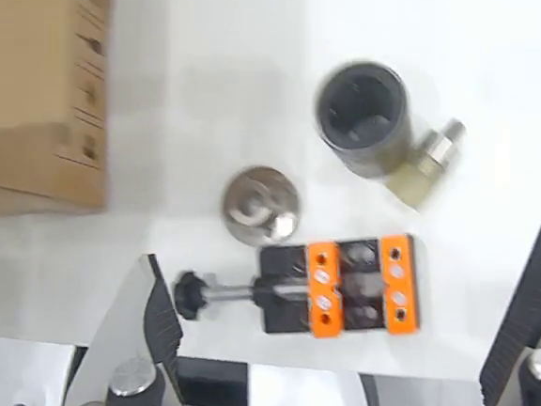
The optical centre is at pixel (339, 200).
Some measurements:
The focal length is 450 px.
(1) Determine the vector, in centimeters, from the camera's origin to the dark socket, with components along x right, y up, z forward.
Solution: (1.5, 5.9, 28.1)
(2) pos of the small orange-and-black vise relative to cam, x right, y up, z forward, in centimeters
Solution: (0.4, -4.5, 28.5)
